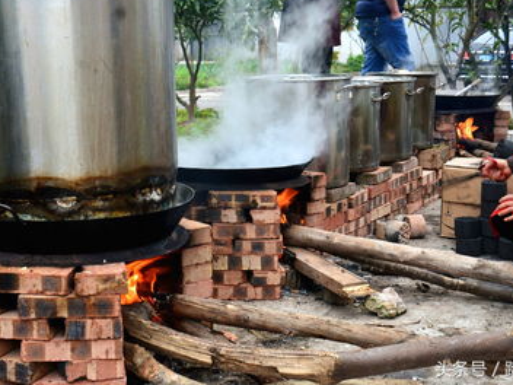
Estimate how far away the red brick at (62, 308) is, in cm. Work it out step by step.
Opposite edges: (16, 307), (120, 307)
Physical span ≈ 39.7 cm
Apparent span = 120 − 16 = 104 px
Focal length ≈ 760 px
Depth = focal length × physical span ÷ apparent span = 760 × 39.7 ÷ 104 = 290.1 cm
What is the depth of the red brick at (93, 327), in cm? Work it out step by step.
Opposite edges: (64, 330), (122, 328)
Physical span ≈ 22.3 cm
Apparent span = √((122 − 64)² + (330 − 328)²) = 58 px
Depth = focal length × physical span ÷ apparent span = 760 × 22.3 ÷ 58 = 292.2 cm
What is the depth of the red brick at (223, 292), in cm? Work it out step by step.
Opposite edges: (213, 292), (233, 292)
Physical span ≈ 12.3 cm
Apparent span = 233 − 213 = 20 px
Depth = focal length × physical span ÷ apparent span = 760 × 12.3 ÷ 20 = 467.4 cm
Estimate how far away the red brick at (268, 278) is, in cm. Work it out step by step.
Opposite edges: (249, 279), (283, 276)
Physical span ≈ 20.0 cm
Apparent span = √((283 − 249)² + (279 − 276)²) = 34 px
Depth = focal length × physical span ÷ apparent span = 760 × 20.0 ÷ 34 = 447.1 cm
